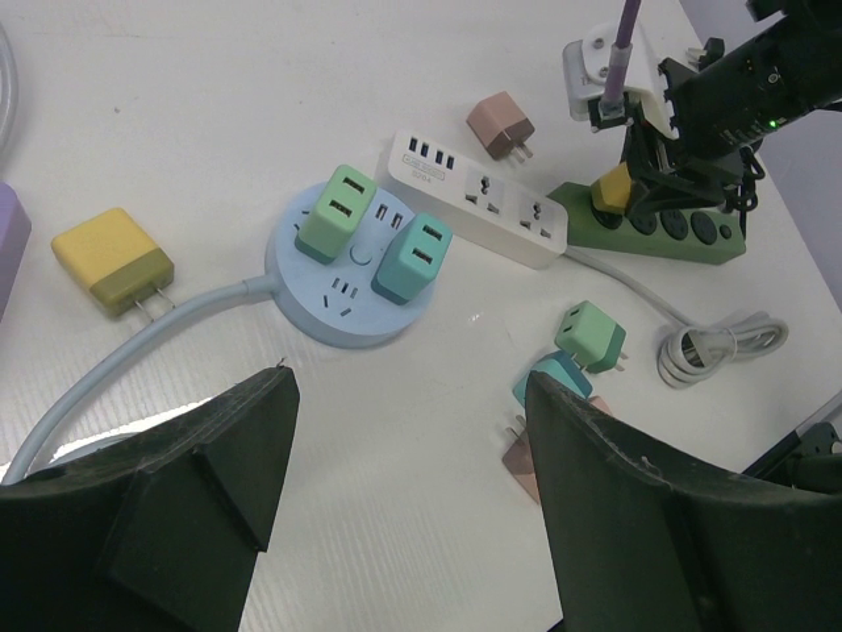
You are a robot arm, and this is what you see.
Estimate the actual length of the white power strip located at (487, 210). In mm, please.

It comes to about 157 mm.

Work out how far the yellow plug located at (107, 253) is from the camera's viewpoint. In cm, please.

Roughly 26.0 cm.

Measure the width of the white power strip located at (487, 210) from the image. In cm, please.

About 5.0 cm across.

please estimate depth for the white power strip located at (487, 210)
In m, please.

Roughly 0.384 m.

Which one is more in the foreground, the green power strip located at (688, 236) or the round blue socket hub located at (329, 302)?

the round blue socket hub

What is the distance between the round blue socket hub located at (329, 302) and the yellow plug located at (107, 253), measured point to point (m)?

approx 0.117 m

